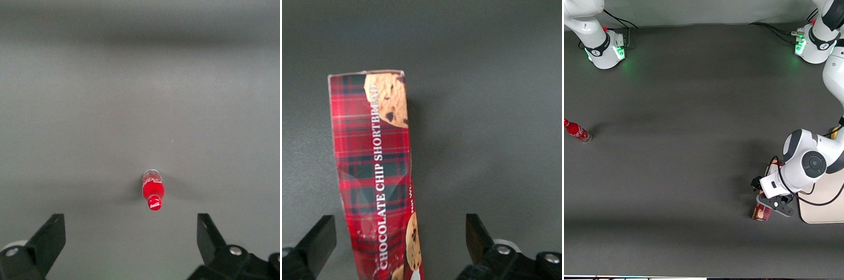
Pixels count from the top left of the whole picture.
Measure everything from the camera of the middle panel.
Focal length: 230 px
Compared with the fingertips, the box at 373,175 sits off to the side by 0.01 m to the left.
